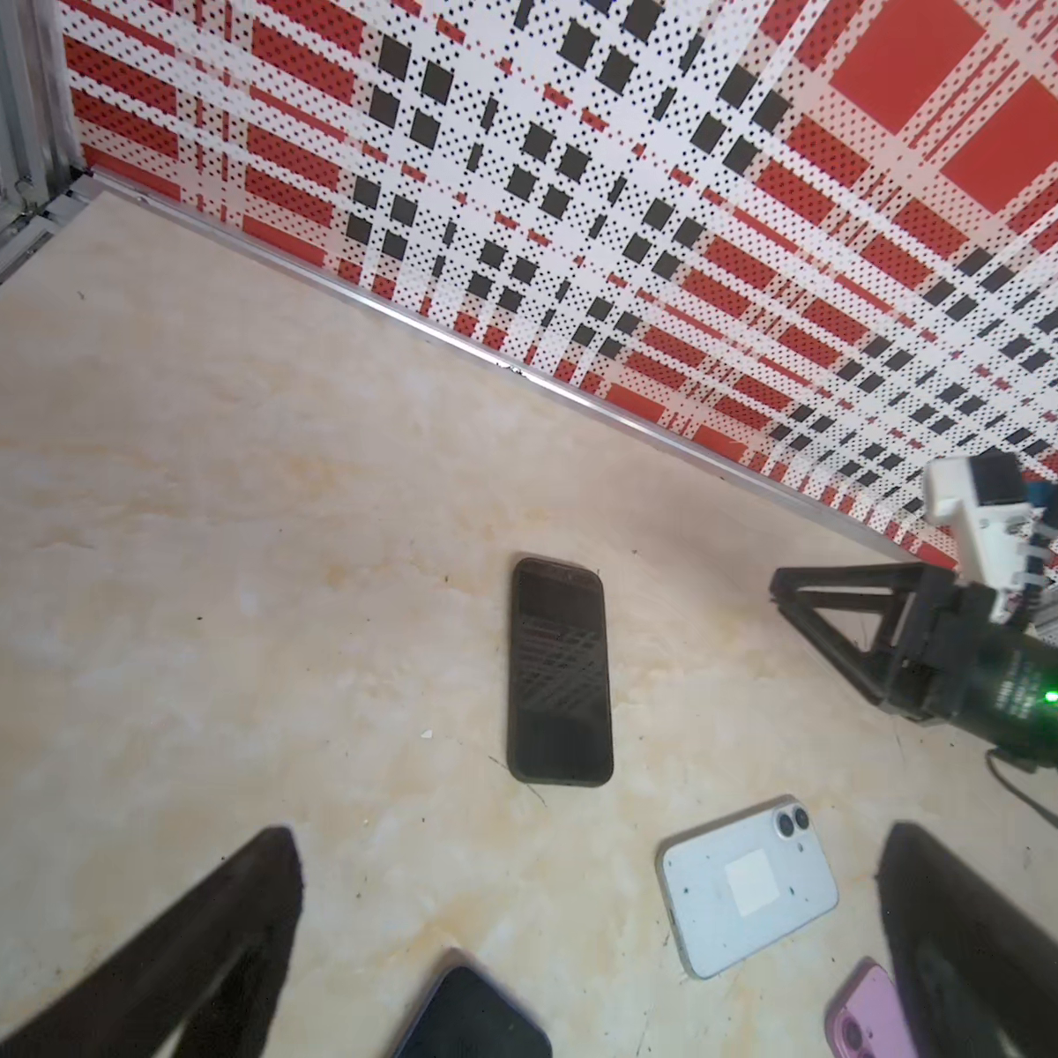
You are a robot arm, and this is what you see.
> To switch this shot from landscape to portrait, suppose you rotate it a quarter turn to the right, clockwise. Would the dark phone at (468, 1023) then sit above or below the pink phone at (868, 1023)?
above
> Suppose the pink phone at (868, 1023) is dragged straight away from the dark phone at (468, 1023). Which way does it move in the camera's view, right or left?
right
